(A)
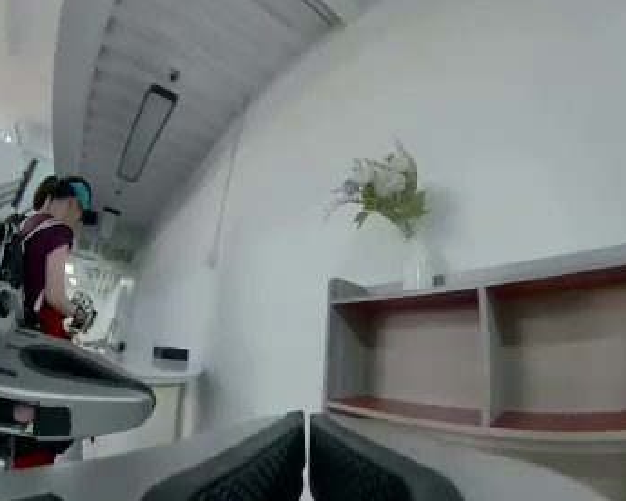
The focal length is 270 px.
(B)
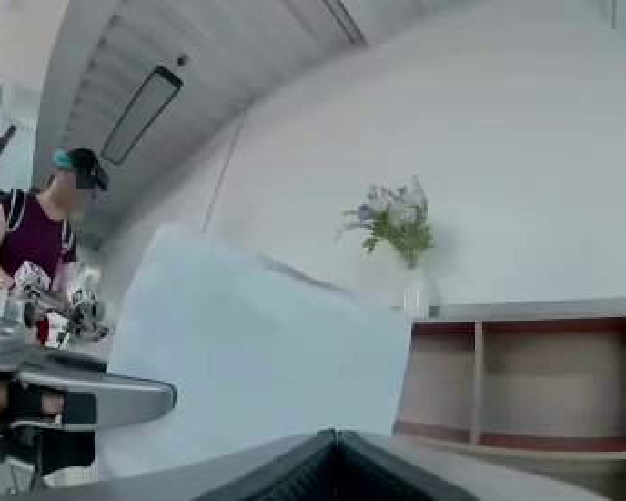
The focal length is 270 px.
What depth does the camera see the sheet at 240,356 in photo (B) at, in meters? It's roughly 0.19 metres from the lens.
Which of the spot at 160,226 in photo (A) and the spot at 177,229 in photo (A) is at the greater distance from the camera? I'd go with the spot at 160,226 in photo (A).
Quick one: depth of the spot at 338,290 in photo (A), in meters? The depth is 0.62 metres.
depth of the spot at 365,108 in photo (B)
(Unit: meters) 1.11 metres, roughly.
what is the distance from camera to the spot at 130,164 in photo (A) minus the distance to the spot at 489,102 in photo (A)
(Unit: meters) by 1.49 metres
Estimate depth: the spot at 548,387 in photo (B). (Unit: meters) It's 0.38 metres away.
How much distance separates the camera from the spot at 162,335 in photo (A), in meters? I'd say 1.93 metres.
